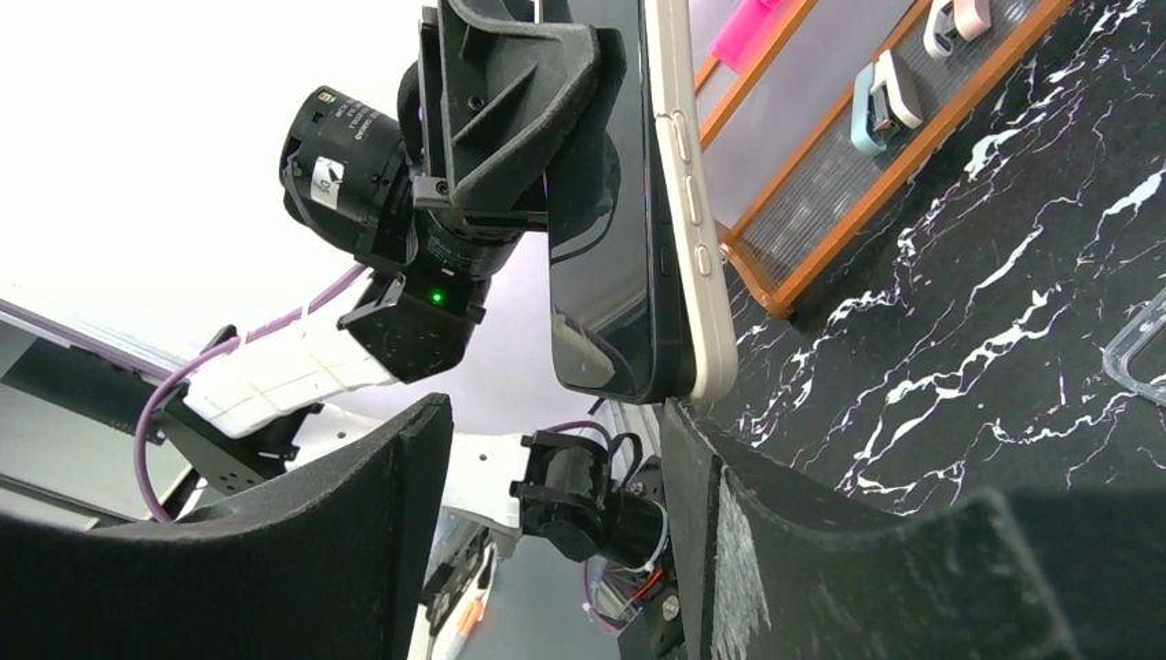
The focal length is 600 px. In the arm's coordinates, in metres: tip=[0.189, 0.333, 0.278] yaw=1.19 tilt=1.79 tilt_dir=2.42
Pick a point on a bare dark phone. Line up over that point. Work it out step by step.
Bare dark phone: at (620, 344)
Spot straight below the gripper: below the image
Gap right in the image ≈ 0.019 m
Gap up in the image ≈ 0.011 m
Image right, in the arm's axes = (cos(yaw), sin(yaw)) = (cos(1.19), sin(1.19)) = (0.372, 0.928)
Image up, in the arm's axes = (-sin(yaw), cos(yaw)) = (-0.928, 0.372)
Move = gap right · image right + gap up · image up = 0.019 · (0.372, 0.928) + 0.011 · (-0.928, 0.372) = (-0.003, 0.022) m
Target = tip + move = (0.189, 0.333) + (-0.003, 0.022) = (0.186, 0.355) m
Distance to move = √((-0.003)² + 0.022²) = 0.022 m
Lined up before moving (within 0.02 m)? 0.022 ≥ 0.02, so no
